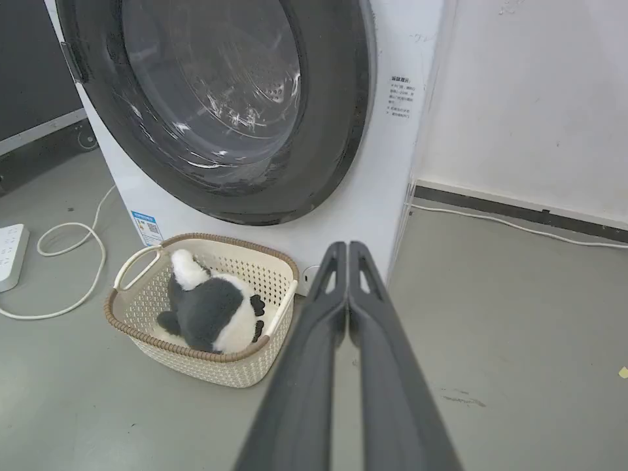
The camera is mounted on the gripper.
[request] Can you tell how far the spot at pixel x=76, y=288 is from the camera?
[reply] The depth is 77.1cm.
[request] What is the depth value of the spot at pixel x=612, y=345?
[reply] Close to 61.5cm.
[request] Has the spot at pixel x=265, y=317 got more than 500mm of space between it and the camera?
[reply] yep
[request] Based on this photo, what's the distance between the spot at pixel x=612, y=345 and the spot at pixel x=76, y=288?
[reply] roughly 119.3cm
